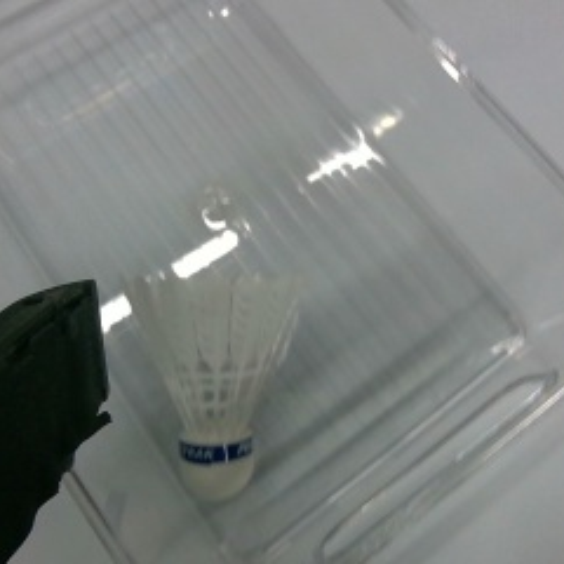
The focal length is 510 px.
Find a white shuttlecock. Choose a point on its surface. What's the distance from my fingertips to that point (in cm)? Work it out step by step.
Where the fingertips would meet: pixel (351, 316), depth ≈ 11.4 cm
White shuttlecock: pixel (215, 320), depth ≈ 20.5 cm
Ahead = object depth − fingertip depth = 20.5 − 11.4 = 9.1 cm
Right of the fingertips ≈ -4.7 cm
Down from the fingertips ≈ 0.8 cm
Distance = √(ahead² + right² + down²) = √(9.1² + (-4.7)² + 0.8²) = 10.3 cm
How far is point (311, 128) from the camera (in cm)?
23.5
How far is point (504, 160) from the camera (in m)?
0.234
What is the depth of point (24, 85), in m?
0.237
